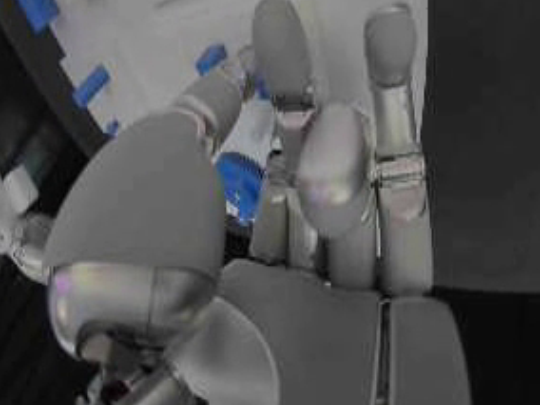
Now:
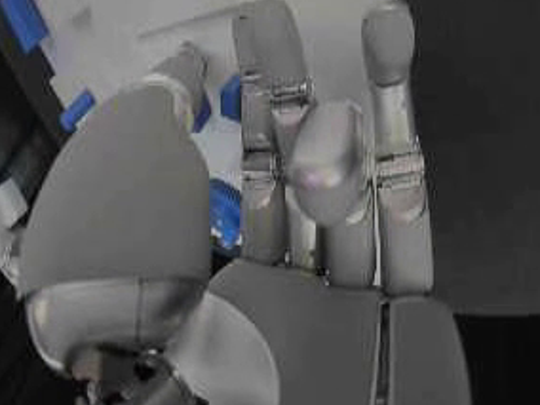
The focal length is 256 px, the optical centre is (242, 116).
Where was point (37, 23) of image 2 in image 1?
[47, 2]
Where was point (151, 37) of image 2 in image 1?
[171, 4]
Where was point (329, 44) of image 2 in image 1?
[359, 6]
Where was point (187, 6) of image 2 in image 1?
out of view
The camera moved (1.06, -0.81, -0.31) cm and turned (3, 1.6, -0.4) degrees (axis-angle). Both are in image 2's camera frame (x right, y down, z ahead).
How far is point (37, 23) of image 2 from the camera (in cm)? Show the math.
In image 1: (47, 2)
Lens distortion: too large to triangulate
Depth ≈ 22.1 cm
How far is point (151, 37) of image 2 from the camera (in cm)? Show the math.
In image 1: (171, 4)
Lens distortion: too large to triangulate
Depth ≈ 16.2 cm
